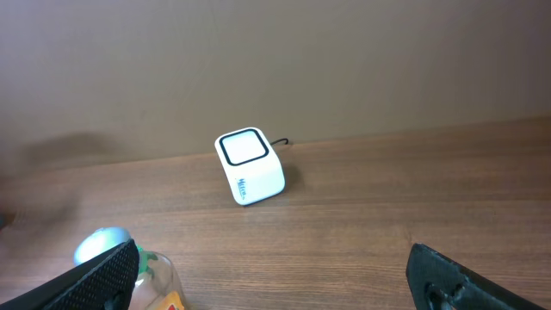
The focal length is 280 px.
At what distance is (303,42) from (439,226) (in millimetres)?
389

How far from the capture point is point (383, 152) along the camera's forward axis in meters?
0.521

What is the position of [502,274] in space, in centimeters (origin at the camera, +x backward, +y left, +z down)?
(-26.7, -22.2, 11.6)

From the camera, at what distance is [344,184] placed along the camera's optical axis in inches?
17.88

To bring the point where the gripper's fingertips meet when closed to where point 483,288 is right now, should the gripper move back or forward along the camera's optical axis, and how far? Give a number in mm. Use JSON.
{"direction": "back", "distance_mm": 31}

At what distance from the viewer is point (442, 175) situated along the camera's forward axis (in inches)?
16.70

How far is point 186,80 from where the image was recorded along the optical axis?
2.009ft

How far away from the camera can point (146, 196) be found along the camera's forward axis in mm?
550

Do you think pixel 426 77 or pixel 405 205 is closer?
pixel 405 205

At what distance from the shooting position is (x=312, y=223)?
1.264 ft

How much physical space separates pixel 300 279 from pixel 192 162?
0.427 m

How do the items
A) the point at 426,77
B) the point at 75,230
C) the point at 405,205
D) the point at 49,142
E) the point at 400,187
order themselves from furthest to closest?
the point at 49,142 > the point at 426,77 > the point at 75,230 > the point at 400,187 > the point at 405,205

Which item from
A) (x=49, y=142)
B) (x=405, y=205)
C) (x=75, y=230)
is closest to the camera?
(x=405, y=205)

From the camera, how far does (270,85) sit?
58.6 cm

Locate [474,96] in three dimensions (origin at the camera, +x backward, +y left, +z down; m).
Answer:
(-0.529, -0.386, -0.111)

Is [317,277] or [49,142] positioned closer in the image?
[317,277]

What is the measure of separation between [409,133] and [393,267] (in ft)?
1.168

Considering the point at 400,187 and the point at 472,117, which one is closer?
the point at 400,187

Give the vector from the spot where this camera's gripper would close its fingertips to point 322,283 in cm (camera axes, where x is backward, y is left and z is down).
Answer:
(-20.2, -5.3, 10.3)

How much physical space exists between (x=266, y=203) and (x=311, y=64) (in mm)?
290

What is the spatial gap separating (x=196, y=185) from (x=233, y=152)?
130mm

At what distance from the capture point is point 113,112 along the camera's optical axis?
0.682 meters

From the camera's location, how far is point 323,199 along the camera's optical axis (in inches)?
16.91

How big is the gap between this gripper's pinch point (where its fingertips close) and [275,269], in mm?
252

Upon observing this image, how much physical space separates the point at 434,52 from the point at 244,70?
14.19 inches

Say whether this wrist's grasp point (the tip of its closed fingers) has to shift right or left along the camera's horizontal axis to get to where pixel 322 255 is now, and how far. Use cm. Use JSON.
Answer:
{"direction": "right", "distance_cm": 5.9}

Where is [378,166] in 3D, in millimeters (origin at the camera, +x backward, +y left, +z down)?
(-483, -183, 22)
